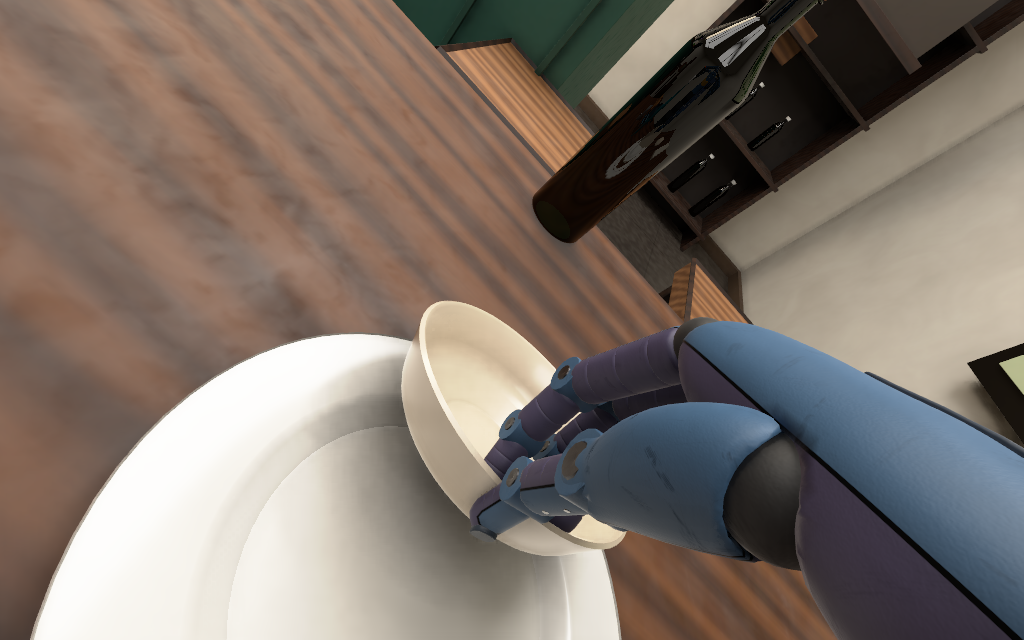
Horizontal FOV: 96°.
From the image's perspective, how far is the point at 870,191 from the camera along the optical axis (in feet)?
10.24

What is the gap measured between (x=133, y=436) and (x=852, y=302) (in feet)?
9.90

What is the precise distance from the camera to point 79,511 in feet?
0.54

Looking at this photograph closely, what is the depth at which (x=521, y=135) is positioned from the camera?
0.87 meters

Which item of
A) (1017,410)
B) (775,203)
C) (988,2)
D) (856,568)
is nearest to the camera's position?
(856,568)

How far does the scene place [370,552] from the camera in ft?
0.69

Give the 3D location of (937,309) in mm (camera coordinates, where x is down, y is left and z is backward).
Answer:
(-46, -1870, -2023)

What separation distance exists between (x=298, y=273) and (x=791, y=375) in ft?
0.85

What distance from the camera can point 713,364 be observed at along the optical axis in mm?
105

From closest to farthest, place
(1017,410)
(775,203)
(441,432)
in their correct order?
(441,432), (1017,410), (775,203)

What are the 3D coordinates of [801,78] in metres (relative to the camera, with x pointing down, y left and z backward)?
(-1.465, -1.756, -2.793)

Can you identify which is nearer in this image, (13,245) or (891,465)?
(891,465)

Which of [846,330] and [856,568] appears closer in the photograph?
[856,568]

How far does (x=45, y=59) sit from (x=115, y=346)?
16.9cm

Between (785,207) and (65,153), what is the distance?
3.91 m

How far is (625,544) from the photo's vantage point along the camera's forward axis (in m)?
0.33

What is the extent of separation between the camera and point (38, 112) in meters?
0.22

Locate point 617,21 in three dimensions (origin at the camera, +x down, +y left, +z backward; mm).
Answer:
(-659, -233, -1016)

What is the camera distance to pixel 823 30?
264.5 cm

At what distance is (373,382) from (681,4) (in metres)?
3.61

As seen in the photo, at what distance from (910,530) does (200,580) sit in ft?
0.65

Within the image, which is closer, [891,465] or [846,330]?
[891,465]

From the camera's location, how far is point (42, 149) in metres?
0.22
